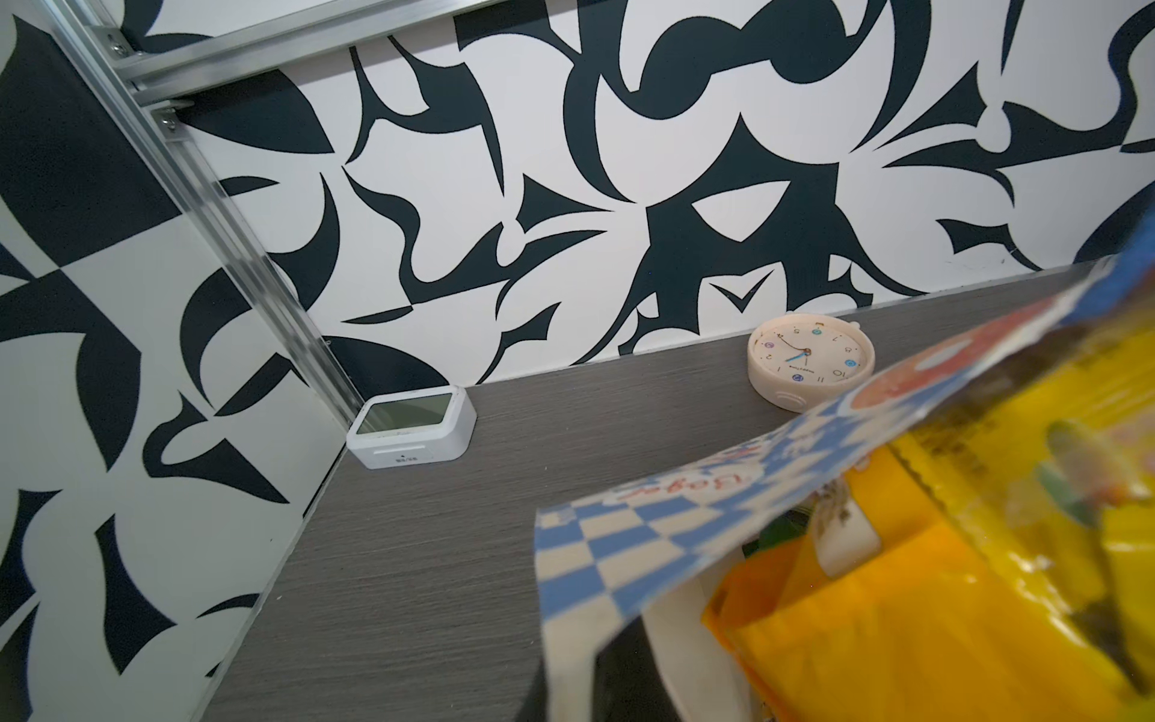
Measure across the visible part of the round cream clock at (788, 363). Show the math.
Real size: about 13.5 cm
Edges: (749, 382), (861, 331)
Size in pixels = sqrt((861 - 749)^2 + (382 - 331)^2) = 123 px
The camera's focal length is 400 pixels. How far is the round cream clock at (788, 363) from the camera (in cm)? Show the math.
Depth = focal length * real size / size in pixels = 400 * 13.5 / 123 = 43.9 cm
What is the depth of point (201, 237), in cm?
45.6
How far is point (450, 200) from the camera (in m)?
0.48
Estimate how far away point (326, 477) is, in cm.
56.9
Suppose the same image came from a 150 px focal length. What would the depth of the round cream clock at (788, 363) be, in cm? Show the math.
Depth = focal length * real size / size in pixels = 150 * 13.5 / 123 = 16.5 cm
